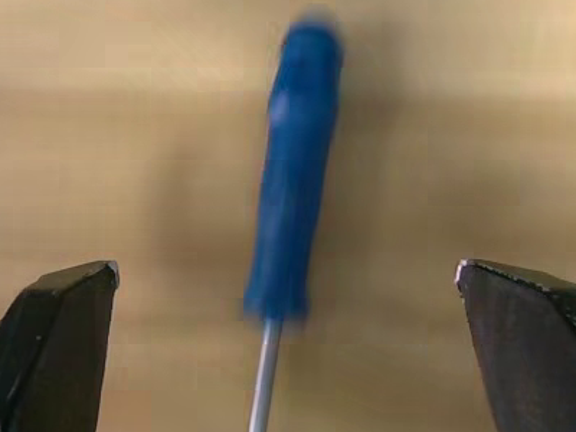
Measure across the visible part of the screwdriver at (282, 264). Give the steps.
True size: about 1.4 cm
Endpoints: (253, 260), (307, 268)
Size in pixels = sqrt((307 - 253)^2 + (268 - 260)^2) = 55 px
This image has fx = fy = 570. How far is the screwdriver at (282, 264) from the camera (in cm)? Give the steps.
Depth = focal length * true size / size in pixels = 570 * 1.4 / 55 = 14.5 cm
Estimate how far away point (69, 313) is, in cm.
7.9
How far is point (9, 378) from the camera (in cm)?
6.5
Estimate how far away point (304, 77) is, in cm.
15.4
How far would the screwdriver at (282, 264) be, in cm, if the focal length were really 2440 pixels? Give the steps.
Depth = focal length * true size / size in pixels = 2440 * 1.4 / 55 = 62.1 cm
